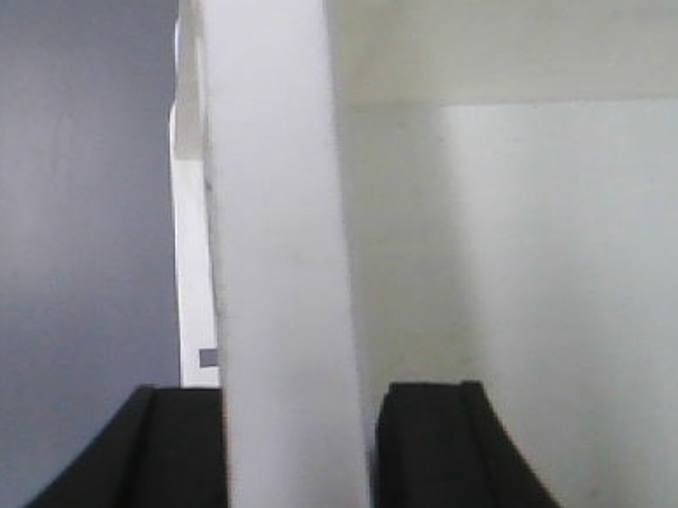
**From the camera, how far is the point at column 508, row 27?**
273 mm.

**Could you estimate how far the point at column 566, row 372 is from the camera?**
324 mm.

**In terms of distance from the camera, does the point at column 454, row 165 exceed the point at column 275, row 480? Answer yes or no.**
Yes.

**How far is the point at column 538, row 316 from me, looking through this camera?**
329 mm.

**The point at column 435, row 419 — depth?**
98 mm.

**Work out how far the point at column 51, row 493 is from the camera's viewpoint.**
85 mm.

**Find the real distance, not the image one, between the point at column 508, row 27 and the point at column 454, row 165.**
76 mm.

